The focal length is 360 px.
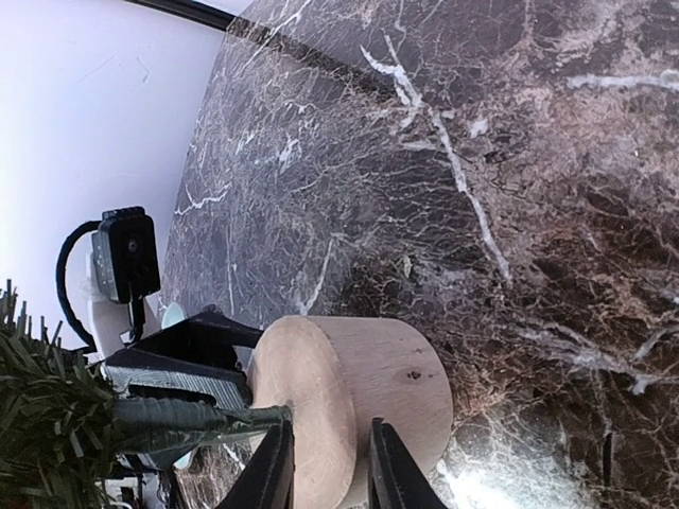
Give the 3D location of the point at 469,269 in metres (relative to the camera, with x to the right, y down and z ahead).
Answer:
(0.051, 0.005, 0.126)

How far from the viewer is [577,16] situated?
0.092 meters

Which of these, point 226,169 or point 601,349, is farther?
point 226,169

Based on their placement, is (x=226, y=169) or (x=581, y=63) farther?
(x=226, y=169)

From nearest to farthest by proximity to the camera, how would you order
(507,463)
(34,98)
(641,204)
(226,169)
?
(641,204) < (507,463) < (226,169) < (34,98)

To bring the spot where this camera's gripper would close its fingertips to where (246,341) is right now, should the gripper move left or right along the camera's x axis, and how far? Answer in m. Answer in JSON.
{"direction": "left", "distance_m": 0.046}

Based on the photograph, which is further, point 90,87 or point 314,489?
point 90,87

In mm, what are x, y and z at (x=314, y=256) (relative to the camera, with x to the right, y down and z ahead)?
(-9, 1, 210)

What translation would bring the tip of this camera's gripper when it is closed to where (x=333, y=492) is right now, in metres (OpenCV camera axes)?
(0.001, 0.023, 0.004)

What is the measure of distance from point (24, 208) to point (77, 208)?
107 millimetres

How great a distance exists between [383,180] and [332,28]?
0.150m

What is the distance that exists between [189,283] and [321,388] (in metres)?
0.367

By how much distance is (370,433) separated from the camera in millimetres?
91

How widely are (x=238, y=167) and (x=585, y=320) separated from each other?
32.2 centimetres

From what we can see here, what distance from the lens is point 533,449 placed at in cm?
9.3

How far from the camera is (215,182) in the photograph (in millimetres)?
400

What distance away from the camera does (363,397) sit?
4.07 inches

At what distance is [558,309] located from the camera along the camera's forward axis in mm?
96

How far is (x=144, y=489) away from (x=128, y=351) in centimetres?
80.2

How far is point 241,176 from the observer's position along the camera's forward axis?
0.332 meters

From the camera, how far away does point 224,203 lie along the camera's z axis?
0.360 meters

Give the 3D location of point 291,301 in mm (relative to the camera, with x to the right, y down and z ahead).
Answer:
(-24, 29, 225)

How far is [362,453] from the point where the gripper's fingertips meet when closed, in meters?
0.011

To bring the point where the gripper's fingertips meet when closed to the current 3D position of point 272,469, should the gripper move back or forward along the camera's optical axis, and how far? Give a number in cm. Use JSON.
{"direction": "back", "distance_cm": 2.5}

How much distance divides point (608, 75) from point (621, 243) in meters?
0.056

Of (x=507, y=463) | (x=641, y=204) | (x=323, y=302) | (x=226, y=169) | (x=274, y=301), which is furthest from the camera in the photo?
(x=226, y=169)

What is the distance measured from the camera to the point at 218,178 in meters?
0.393
